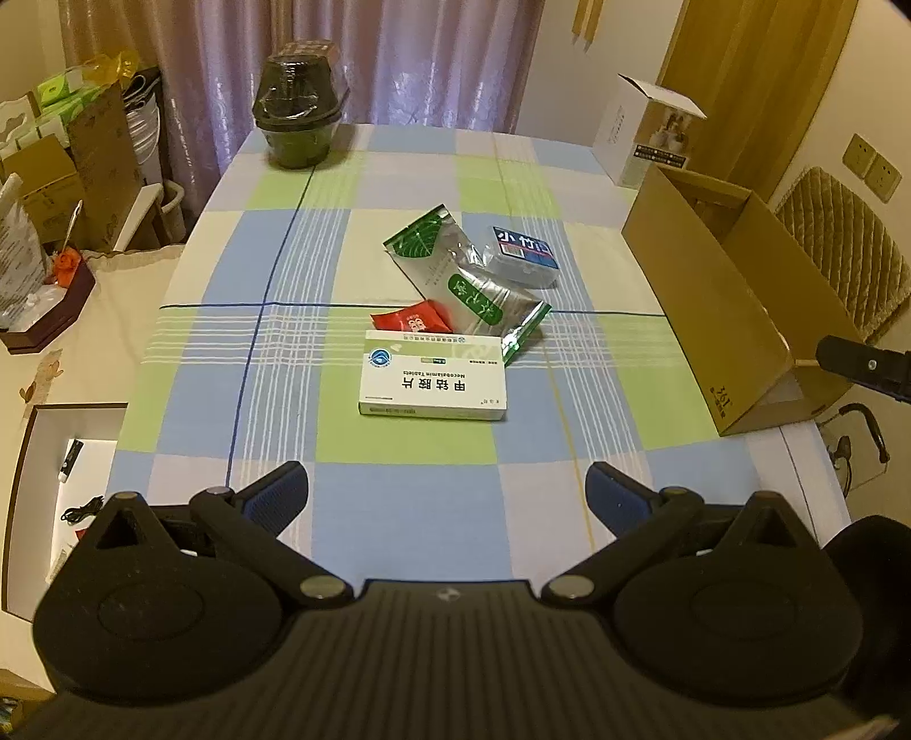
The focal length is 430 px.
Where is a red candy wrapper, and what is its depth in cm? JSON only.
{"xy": [419, 317], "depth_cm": 39.7}
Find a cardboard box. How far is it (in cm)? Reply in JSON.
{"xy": [649, 124], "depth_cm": 54.9}
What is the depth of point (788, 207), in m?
0.733
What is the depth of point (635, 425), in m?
0.375
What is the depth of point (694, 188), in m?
0.488
